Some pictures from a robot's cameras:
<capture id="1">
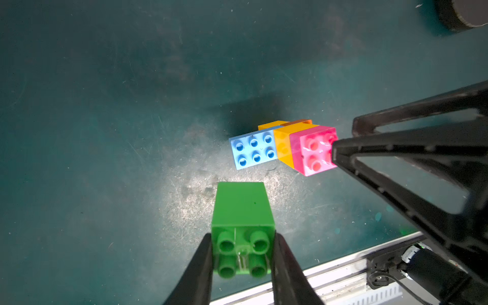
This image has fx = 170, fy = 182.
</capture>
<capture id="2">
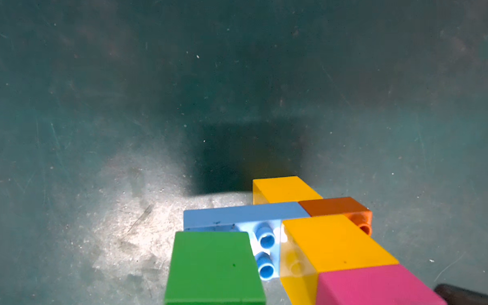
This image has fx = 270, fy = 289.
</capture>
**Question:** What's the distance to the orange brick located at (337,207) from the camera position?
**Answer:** Approximately 14.2 cm

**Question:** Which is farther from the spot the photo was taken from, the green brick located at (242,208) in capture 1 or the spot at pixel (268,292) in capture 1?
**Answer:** The spot at pixel (268,292) in capture 1

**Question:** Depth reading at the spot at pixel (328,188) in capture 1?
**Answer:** Approximately 27.5 cm

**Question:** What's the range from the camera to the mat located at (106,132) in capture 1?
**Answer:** Approximately 20.5 cm

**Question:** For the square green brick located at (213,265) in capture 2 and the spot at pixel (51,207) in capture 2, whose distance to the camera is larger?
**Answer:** The spot at pixel (51,207) in capture 2

